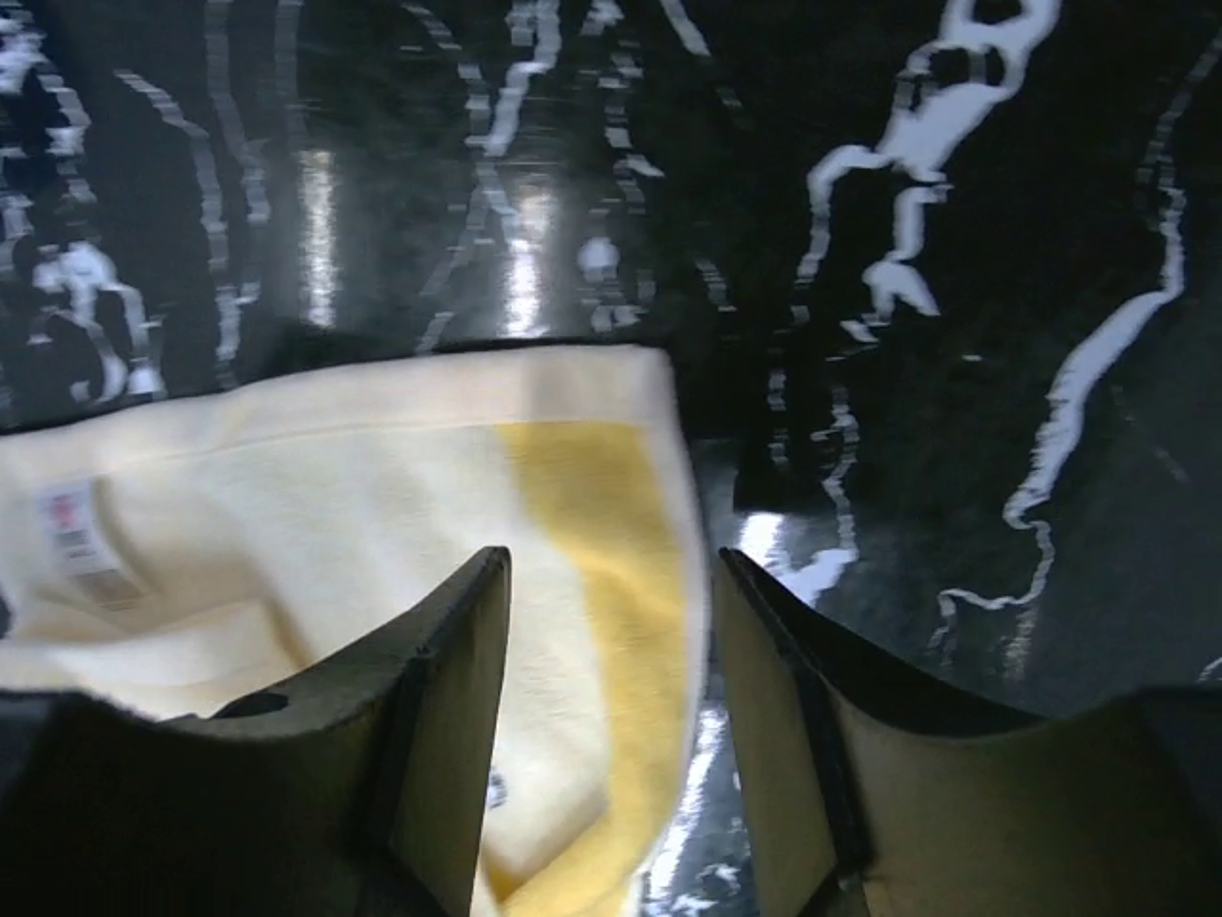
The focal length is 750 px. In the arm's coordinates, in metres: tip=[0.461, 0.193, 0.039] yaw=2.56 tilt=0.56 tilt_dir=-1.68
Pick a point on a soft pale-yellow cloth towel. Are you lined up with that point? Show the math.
Soft pale-yellow cloth towel: at (287, 497)
Spot straight below the gripper: (632, 527)
Offset right in the image: about -0.094 m
Offset up in the image: about -0.005 m, ignoring height (the point only appears above the landing spot because of the viewpoint)
Image right, in the arm's axes = (cos(yaw), sin(yaw)) = (cos(2.56), sin(2.56)) = (-0.836, 0.549)
Image up, in the arm's axes = (-sin(yaw), cos(yaw)) = (-0.549, -0.836)
Move = offset right * image right + offset up * image up = -0.094 * (-0.836, 0.549) + (-0.005) * (-0.549, -0.836) = (0.081, -0.047) m
Target = tip + move = (0.461, 0.193) + (0.081, -0.047) = (0.542, 0.146) m
Length of the move = sqrt(0.081^2 + (-0.047)^2) = 0.094 m
Lined up (within 0.02 m)? 0.094 >= 0.02, so no
